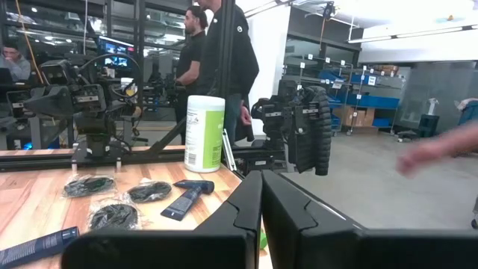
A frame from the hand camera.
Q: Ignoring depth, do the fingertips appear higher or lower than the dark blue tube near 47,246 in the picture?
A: The fingertips are higher in the picture.
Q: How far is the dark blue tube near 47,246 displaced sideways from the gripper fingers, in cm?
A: Roughly 29.1 cm to the left.
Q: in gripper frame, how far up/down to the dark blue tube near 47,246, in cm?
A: The gripper should go 21.2 cm down.
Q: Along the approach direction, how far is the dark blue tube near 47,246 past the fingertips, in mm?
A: 175 mm from the fingertips.
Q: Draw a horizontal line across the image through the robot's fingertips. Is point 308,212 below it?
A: Yes.
